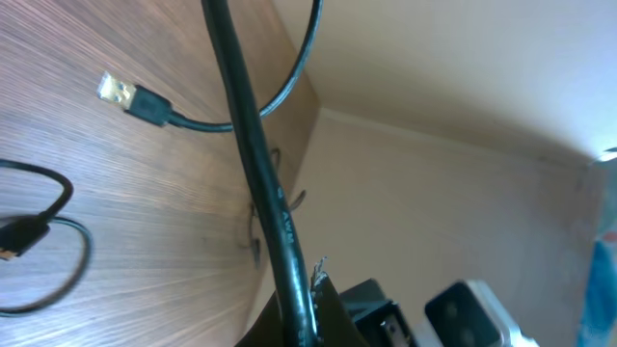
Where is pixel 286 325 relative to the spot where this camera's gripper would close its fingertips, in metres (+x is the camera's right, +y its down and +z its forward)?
(-0.003, -0.004, -0.034)

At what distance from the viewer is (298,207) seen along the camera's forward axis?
0.944 metres

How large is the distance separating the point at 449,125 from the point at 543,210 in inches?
13.10

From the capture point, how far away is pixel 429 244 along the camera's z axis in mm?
847

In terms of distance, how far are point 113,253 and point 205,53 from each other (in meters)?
0.283

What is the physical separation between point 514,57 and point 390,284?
612 mm

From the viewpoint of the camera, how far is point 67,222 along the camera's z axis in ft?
1.013

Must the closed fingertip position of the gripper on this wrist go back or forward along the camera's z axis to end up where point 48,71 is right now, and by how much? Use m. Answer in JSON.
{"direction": "forward", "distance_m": 0.163}

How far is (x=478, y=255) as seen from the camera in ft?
2.688

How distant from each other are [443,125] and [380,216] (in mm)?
299

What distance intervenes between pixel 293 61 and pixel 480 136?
52.0cm

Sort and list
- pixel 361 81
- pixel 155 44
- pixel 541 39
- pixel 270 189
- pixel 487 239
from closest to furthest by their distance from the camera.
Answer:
1. pixel 270 189
2. pixel 155 44
3. pixel 541 39
4. pixel 361 81
5. pixel 487 239

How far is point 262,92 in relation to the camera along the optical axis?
60.9 centimetres

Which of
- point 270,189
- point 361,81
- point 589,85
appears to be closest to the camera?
point 270,189

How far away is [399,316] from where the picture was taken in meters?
0.242

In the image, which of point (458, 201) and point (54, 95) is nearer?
point (54, 95)

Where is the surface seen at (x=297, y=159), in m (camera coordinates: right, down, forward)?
(-0.035, -0.044, 0.914)

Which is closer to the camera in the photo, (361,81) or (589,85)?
(589,85)

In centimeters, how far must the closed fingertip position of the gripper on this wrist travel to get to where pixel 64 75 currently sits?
30.1

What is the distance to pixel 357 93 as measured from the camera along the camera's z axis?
80.4cm

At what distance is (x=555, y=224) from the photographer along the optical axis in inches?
31.54

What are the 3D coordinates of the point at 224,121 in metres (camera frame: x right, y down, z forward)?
(-0.140, -0.087, 0.516)

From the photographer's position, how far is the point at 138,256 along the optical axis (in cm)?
41.8

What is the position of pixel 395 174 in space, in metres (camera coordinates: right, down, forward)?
(0.249, 0.001, 0.902)

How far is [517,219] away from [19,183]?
977mm

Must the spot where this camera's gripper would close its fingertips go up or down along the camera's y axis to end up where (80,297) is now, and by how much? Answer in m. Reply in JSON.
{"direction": "down", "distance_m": 0.106}
